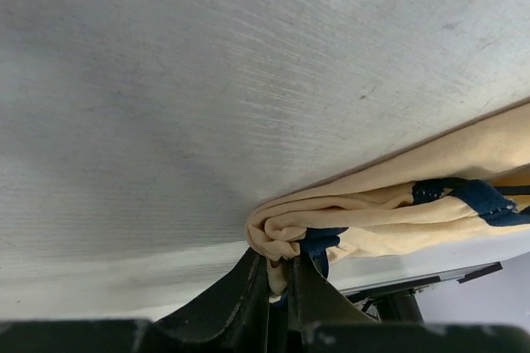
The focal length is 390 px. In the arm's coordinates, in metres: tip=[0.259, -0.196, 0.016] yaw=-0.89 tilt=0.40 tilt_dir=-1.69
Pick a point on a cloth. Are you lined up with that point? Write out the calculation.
Cloth: at (524, 187)
Where the gripper would land: (277, 228)
Error right in the picture ≈ 0.087 m
Error up in the picture ≈ 0.018 m
Picture right, in the arm's axes = (cos(yaw), sin(yaw)) = (cos(-0.89), sin(-0.89)) = (0.629, -0.777)
Picture up, in the arm's axes = (-sin(yaw), cos(yaw)) = (0.777, 0.629)
Move = error right × picture right + error up × picture up = 0.087 × (0.629, -0.777) + 0.018 × (0.777, 0.629) = (0.069, -0.056) m
New position = tip + move = (0.259, -0.196) + (0.069, -0.056) = (0.328, -0.252) m
Distance to move = √(0.069² + (-0.056)²) = 0.089 m
Lined up (within 0.02 m)? 0.089 ≥ 0.02, so no
